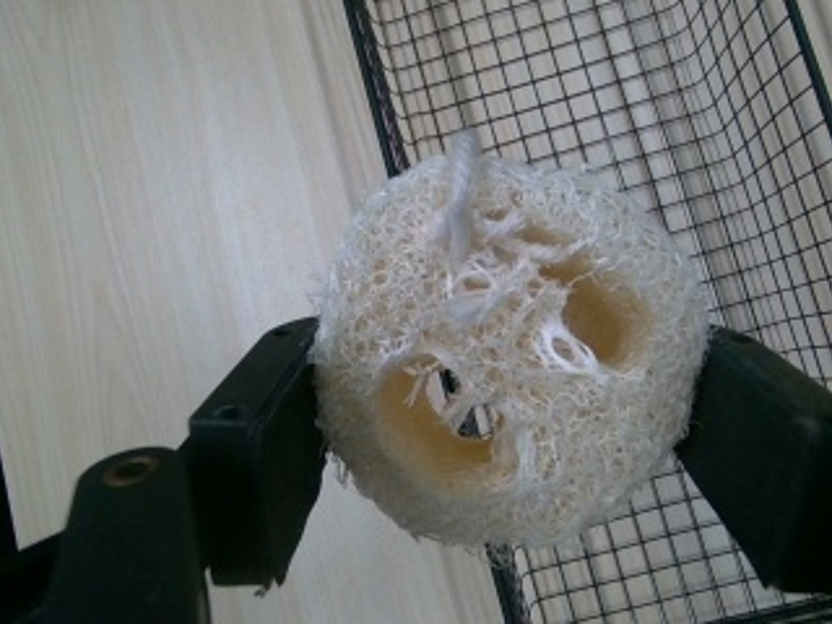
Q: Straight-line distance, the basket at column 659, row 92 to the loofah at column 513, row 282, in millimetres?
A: 238
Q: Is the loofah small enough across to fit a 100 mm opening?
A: yes
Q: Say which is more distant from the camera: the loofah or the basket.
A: basket
